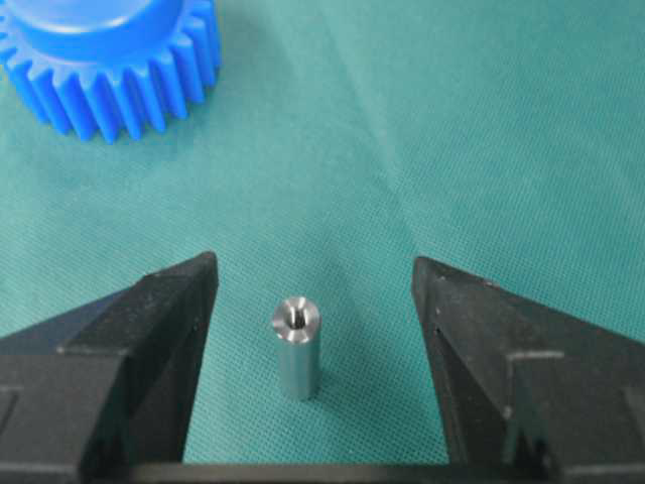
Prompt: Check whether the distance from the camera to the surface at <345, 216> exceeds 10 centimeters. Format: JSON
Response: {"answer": true}

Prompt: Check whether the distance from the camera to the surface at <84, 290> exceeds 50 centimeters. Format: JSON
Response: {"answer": false}

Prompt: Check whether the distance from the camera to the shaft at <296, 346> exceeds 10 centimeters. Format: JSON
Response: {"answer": true}

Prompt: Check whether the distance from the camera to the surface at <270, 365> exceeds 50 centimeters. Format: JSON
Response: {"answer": false}

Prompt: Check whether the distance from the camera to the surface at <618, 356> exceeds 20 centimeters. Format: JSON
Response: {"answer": false}

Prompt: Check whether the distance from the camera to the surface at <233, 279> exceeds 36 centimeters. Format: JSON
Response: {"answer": false}

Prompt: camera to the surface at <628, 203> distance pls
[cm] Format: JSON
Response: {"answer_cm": 23.2}

